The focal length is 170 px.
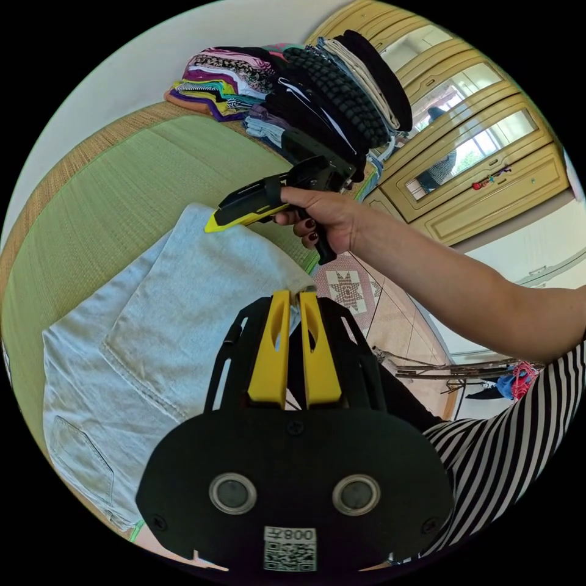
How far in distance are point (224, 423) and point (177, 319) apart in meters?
0.253

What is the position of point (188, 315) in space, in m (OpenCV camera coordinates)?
(-0.175, 0.028, 0.243)

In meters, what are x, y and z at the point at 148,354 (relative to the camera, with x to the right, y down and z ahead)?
(-0.235, 0.089, 0.202)

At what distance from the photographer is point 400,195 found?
3.289 ft

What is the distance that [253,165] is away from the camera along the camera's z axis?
383 millimetres

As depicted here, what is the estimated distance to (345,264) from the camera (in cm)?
127.9

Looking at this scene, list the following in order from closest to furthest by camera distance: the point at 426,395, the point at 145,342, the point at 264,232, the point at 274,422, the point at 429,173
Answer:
the point at 274,422 < the point at 145,342 < the point at 264,232 < the point at 429,173 < the point at 426,395

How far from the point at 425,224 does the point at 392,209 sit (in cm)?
29.6

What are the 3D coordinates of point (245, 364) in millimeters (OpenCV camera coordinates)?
(-24, 30, 73)

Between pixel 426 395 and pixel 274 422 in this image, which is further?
pixel 426 395

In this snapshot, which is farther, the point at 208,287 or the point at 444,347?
the point at 444,347

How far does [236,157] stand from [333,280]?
0.944m

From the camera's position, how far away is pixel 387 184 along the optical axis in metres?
0.995

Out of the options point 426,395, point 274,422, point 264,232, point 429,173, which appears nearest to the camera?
point 274,422

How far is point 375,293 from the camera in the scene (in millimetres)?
1371

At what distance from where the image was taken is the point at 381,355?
116.6 cm

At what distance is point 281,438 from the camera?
0.143ft

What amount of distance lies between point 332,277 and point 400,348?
991mm

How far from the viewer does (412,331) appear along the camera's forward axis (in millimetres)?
1595

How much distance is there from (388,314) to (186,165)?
1631 mm

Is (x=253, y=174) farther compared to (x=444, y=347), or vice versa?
(x=444, y=347)

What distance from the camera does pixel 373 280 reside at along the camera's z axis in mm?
1408

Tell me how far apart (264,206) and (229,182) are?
0.260 m
